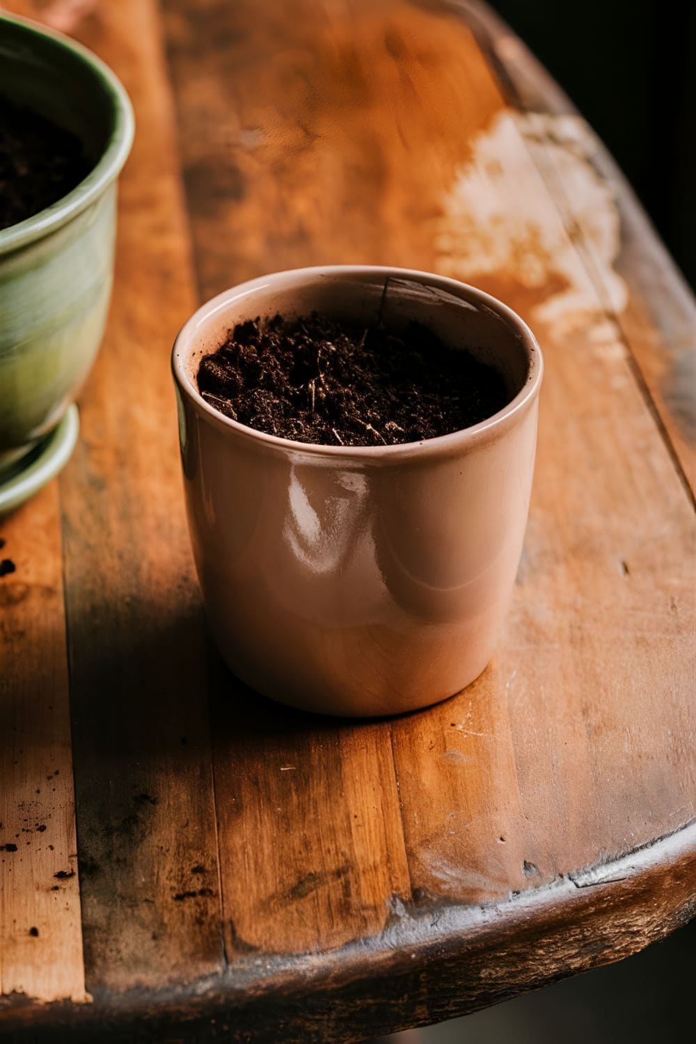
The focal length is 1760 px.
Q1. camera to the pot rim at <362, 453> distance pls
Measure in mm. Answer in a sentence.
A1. The distance between the lens and the pot rim at <362, 453> is 557 mm.

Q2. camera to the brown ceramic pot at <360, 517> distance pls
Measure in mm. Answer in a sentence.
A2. The distance between the lens and the brown ceramic pot at <360, 517> is 572 mm.

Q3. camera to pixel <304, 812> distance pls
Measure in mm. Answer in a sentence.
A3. The distance between the lens and pixel <304, 812> is 600 mm.

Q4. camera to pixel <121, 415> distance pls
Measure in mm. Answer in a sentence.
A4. The distance between the lens and pixel <121, 415> is 774 mm.

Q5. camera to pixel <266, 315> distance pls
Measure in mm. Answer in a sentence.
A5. The distance between the lens and pixel <266, 315> is 648 mm.

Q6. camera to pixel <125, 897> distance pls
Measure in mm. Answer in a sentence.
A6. The distance between the lens and pixel <125, 897> is 573 mm.

